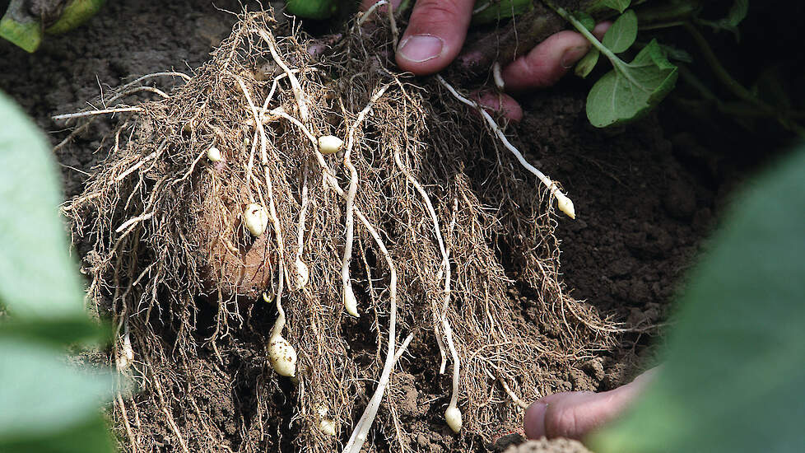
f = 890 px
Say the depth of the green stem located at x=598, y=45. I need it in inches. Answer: approx. 13.6 in
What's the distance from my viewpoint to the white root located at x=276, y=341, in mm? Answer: approx. 293 mm
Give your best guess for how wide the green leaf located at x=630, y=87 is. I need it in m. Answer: approx. 0.026 m
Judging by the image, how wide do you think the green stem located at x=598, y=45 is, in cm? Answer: approx. 0.3 cm
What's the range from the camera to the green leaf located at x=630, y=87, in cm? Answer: approx. 34.4 cm
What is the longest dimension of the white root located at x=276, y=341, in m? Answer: approx. 0.099 m
